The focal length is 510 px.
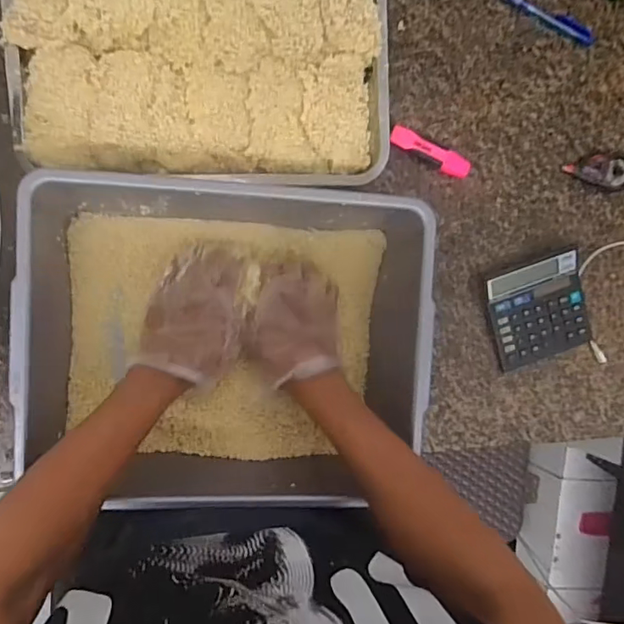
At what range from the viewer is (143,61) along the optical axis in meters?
0.52

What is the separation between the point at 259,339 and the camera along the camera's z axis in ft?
1.77

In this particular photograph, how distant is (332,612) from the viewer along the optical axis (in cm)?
33.3

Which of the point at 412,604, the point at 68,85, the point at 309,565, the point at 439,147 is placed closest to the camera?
the point at 412,604

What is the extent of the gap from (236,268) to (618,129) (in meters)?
0.52

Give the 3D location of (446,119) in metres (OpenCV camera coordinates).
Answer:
(0.159, -0.229, 0.646)

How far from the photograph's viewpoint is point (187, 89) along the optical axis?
1.733ft

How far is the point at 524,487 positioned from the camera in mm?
993

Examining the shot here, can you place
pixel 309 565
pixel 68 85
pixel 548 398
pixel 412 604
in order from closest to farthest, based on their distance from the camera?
1. pixel 412 604
2. pixel 309 565
3. pixel 68 85
4. pixel 548 398

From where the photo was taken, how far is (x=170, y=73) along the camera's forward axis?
20.67 inches

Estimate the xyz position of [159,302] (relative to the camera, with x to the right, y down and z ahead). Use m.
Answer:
(-0.160, -0.010, 0.529)

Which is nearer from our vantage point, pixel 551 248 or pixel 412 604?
pixel 412 604

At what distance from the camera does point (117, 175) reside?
466 mm

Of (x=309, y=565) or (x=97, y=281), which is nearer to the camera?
(x=309, y=565)

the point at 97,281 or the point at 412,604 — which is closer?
the point at 412,604

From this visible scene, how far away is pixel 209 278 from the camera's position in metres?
0.53

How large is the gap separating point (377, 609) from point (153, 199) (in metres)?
0.39

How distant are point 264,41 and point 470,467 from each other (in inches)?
31.60

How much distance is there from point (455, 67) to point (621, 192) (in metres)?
0.27

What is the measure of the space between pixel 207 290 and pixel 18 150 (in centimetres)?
22.7

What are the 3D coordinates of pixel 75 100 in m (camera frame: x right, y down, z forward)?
(-0.237, -0.210, 0.508)

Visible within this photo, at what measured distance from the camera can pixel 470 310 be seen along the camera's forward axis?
0.66 metres

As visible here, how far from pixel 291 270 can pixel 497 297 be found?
265 millimetres
